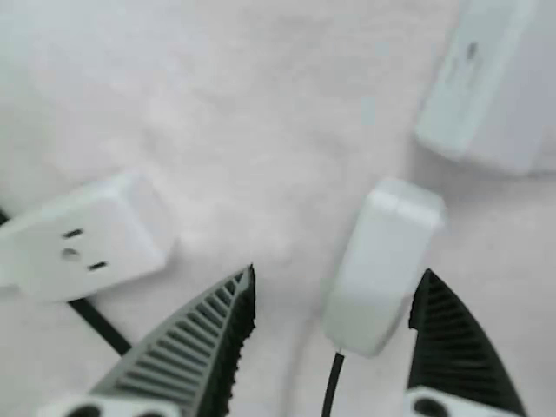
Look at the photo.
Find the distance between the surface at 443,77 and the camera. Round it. 10 cm.
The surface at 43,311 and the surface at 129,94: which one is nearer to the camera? The surface at 129,94.
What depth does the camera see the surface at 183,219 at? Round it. 12 cm.
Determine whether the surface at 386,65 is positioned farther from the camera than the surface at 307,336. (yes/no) No.
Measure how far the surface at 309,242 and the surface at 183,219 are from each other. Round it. 4 cm.
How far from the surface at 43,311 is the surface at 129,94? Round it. 8 cm.
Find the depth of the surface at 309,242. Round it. 12 cm.
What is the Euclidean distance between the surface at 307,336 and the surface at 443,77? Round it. 9 cm.
